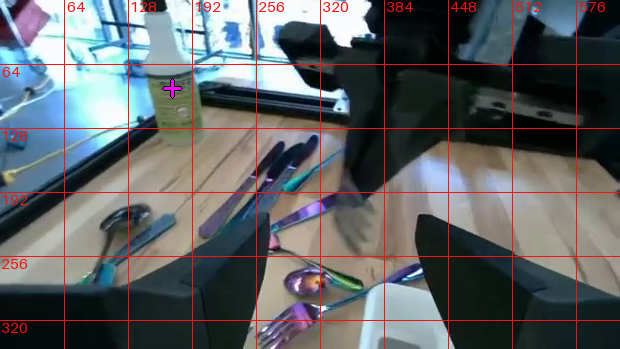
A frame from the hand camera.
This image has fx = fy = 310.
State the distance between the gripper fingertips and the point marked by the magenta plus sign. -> It's 42 centimetres.
